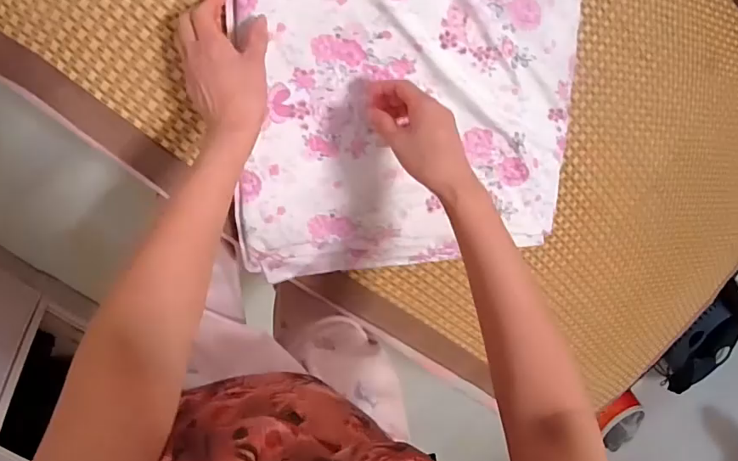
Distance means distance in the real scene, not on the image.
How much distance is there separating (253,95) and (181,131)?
0.150 meters

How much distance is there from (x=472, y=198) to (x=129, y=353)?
28.3 centimetres

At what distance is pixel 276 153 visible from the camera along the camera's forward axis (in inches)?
21.49

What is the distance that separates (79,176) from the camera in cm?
98.9

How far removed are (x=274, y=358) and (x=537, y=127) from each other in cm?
40.8

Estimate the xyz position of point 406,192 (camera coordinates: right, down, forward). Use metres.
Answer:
(0.044, -0.043, 0.606)

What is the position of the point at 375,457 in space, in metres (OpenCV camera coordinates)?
(0.009, 0.154, 0.334)

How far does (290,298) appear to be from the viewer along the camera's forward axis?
763 millimetres

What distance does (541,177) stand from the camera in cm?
63.6

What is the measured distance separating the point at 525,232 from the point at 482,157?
12.3 centimetres

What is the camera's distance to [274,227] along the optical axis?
57.4 centimetres

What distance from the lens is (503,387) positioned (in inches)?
15.43

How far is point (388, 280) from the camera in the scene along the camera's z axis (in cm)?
70.3

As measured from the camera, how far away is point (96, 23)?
1.462ft

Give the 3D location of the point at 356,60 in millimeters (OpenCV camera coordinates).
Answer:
(-10, -175, 522)

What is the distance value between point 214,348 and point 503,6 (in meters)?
0.485

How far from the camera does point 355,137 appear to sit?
56.3cm
